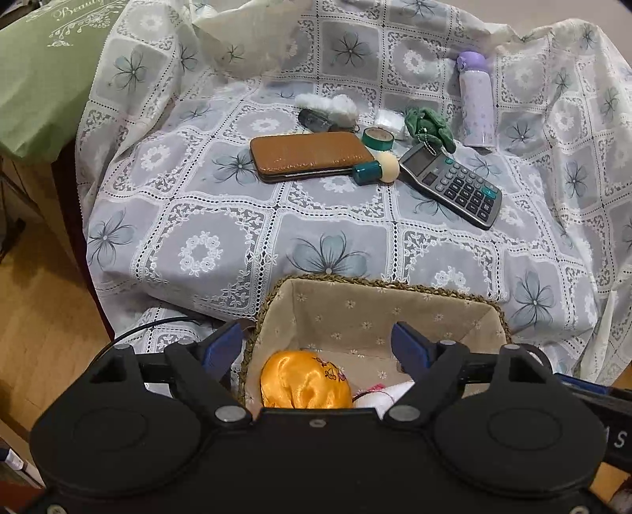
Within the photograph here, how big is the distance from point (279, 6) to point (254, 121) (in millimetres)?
232

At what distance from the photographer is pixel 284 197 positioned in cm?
30.1

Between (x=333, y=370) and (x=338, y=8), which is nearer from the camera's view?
(x=333, y=370)

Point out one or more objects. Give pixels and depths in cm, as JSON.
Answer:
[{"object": "fabric-lined woven basket", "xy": [379, 316], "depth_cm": 26.3}, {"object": "green plush toy", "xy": [429, 127], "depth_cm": 38.2}, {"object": "green tape roll", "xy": [378, 138], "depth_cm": 39.4}, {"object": "brown wallet", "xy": [310, 156], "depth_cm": 33.2}, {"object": "lilac bottle", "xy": [476, 101], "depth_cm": 41.0}, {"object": "calculator", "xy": [450, 186], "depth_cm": 33.8}]

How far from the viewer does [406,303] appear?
255 mm

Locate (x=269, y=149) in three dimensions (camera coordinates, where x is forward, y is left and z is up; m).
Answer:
(0.330, 0.057, 0.127)

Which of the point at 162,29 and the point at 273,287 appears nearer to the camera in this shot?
the point at 273,287

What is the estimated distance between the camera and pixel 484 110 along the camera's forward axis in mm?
412

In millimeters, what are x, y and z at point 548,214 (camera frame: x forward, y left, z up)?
(343, -351, 65)

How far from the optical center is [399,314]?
0.26m

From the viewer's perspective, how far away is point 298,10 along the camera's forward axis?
1.242ft

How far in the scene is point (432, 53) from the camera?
414 mm

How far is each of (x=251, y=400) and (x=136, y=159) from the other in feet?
1.09

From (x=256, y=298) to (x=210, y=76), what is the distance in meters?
0.48

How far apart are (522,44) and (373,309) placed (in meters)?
0.58

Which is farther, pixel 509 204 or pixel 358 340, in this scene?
pixel 509 204

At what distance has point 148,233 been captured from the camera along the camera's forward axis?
0.26 m

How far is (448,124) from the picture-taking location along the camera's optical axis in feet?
1.57
